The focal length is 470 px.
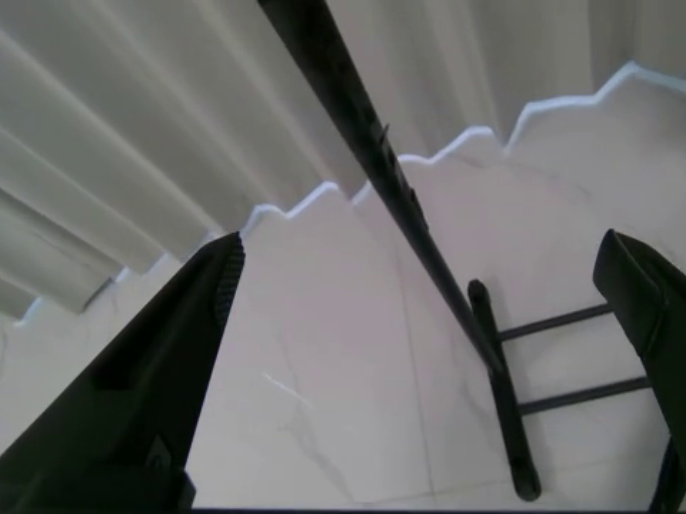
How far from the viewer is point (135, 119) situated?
1.107 m

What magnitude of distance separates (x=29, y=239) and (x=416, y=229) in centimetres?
130.7

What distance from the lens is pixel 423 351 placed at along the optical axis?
3.080ft

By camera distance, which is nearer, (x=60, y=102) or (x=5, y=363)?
(x=60, y=102)

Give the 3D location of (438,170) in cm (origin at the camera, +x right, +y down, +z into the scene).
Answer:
(25.1, -22.5, 119.9)

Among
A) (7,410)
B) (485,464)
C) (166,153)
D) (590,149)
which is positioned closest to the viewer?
(485,464)

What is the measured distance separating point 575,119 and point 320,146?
0.624 m

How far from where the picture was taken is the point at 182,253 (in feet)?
4.604

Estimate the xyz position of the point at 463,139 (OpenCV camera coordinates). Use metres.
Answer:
(0.317, -0.307, 1.192)

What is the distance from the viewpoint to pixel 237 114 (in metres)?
1.125

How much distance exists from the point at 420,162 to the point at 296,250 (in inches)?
16.04

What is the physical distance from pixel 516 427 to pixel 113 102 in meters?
1.064

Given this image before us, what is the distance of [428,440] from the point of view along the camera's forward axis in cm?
84.2

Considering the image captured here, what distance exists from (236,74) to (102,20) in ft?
0.867

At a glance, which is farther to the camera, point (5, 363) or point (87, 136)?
point (5, 363)

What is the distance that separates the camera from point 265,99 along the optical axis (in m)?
1.089

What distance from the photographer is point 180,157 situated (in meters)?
1.202

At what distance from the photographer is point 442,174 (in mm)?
1183

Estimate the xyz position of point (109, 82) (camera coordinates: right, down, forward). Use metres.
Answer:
(-0.498, -0.377, 1.042)

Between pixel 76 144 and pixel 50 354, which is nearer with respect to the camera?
pixel 76 144

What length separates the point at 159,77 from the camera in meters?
1.044

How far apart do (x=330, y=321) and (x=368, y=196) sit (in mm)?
365

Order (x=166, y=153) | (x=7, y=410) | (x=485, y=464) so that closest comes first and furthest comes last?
(x=485, y=464) → (x=166, y=153) → (x=7, y=410)
